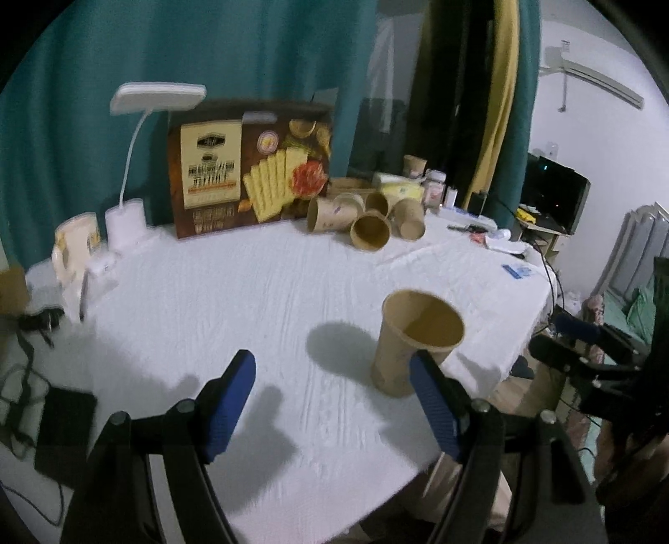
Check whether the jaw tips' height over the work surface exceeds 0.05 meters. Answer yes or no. yes
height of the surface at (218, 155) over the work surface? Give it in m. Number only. 0.149
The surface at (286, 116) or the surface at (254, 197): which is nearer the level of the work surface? surface at (254, 197)
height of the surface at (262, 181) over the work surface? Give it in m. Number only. 0.089
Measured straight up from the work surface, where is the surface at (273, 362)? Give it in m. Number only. 0.000
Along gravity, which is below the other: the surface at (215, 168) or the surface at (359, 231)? surface at (359, 231)
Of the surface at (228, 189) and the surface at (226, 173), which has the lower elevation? surface at (228, 189)
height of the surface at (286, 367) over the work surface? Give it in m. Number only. 0.000
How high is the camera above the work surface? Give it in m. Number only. 0.207
